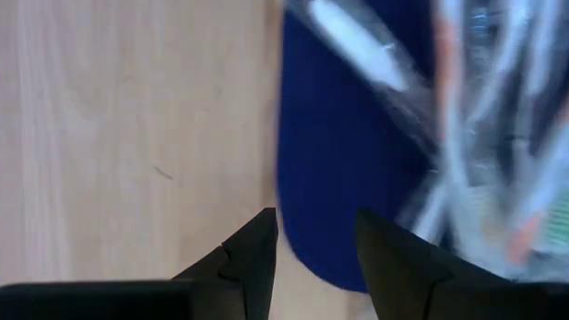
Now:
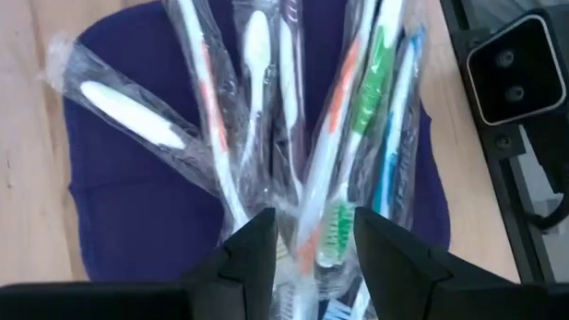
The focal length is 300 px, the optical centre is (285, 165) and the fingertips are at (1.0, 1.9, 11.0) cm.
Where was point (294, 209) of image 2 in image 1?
[519, 184]
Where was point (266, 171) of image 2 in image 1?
[494, 140]
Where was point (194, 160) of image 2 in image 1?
[411, 107]
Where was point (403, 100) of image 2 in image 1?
out of view
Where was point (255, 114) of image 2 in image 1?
[498, 74]
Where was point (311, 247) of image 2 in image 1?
[528, 232]
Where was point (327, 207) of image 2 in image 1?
[559, 192]
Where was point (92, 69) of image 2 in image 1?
out of view
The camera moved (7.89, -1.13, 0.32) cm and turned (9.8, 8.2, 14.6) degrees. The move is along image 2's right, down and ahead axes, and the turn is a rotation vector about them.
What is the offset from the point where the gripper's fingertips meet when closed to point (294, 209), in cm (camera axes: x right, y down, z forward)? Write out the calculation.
Same point in image 1: (519, 184)
Lens distortion: small
With the camera's turn undone = (519, 184) rotated by (-9.8, -8.2, -14.6) degrees = (462, 182)
Shift in x = 462 − 294 = 168 px
Pixels from centre = 462 − 285 = 177 px
Depth = (focal length × move right − pixels from centre × move ahead) / shift = (300 × 7.89 − 177 × 0.32) / 168 = (2367 − 56.64) / 168 = 2310.36 / 168 = 13.8 cm
Right of the camera = (x − centre x) × depth / focal length = (294 − 285) × 13.8 / 300 = 0.4 cm
Down from the camera = (y − centre y) × depth / focal length = (209 − 165) × 13.8 / 300 = 2.0 cm
From the fingertips = (right, down, depth) − fingertips = (0.4, 2.0, 13.8) − (1.0, 1.9, 11.0) = (-0.6, 0.1, 2.8) cm
Between the fingers? no
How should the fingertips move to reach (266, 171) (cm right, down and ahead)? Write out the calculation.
Same point in image 1: (494, 140)
Lens distortion: small
With the camera's turn undone = (494, 140) rotated by (-9.8, -8.2, -14.6) degrees = (429, 149)
Shift in x = 429 − 266 = 163 px
Pixels from centre = 429 − 285 = 144 px
Depth = (focal length × move right − pixels from centre × move ahead) / shift = (300 × 7.89 − 144 × 0.32) / 163 = (2367 − 46.08) / 163 = 2320.92 / 163 = 14.2 cm
Right of the camera = (x − centre x) × depth / focal length = (266 − 285) × 14.2 / 300 = -0.9 cm
Down from the camera = (y − centre y) × depth / focal length = (171 − 165) × 14.2 / 300 = 0.3 cm
From the fingertips = (right, down, depth) − fingertips = (-0.9, 0.3, 14.2) − (1.0, 1.9, 11.0) = (-1.9, -1.6, 3.2) cm
Between the fingers? no
